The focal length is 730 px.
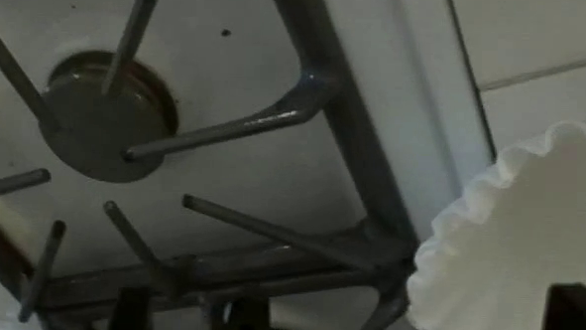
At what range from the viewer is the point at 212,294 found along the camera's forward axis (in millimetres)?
412

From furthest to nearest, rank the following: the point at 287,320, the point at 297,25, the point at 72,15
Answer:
the point at 287,320, the point at 72,15, the point at 297,25

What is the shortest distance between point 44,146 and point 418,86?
216mm

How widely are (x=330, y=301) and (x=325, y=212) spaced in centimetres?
6.4

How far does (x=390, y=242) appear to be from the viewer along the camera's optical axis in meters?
0.375

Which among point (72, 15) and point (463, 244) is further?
point (72, 15)

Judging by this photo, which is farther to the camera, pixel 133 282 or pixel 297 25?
pixel 133 282

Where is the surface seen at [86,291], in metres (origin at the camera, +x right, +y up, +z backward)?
(-0.129, -0.079, -0.441)

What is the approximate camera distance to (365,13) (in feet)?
0.996

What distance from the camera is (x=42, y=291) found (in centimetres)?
45.2

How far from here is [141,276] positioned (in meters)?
0.429

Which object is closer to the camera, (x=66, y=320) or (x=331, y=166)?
(x=331, y=166)

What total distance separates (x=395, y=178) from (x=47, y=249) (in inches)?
8.79

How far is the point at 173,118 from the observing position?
1.240 ft

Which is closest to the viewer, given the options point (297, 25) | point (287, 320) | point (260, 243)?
point (297, 25)

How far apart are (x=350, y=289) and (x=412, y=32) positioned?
0.167m

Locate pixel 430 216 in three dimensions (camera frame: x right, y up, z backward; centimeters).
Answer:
(6.7, -2.6, -37.1)

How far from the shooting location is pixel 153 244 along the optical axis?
0.434 metres

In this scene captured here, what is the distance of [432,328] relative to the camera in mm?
322

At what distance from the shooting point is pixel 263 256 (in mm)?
402

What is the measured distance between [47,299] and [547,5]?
333mm

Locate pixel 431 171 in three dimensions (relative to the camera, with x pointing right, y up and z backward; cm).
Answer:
(6.5, -0.4, -35.2)

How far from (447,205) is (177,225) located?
0.156 m
